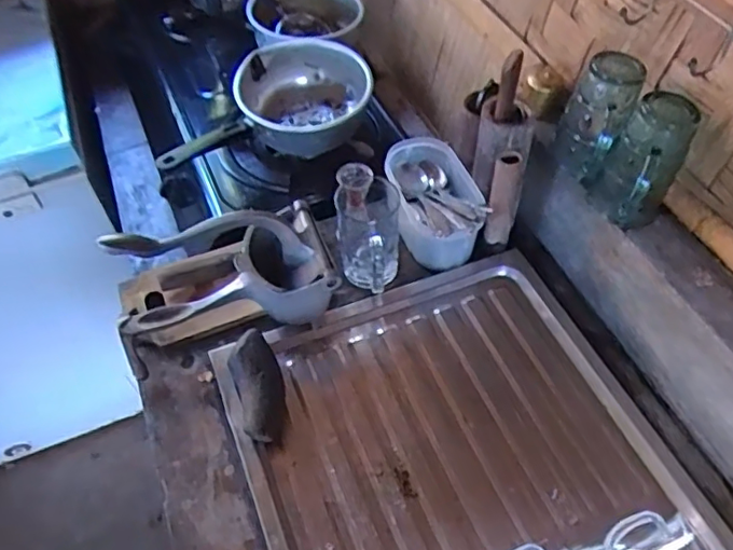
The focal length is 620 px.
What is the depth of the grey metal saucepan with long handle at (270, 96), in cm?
91.4
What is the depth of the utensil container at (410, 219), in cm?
79.8
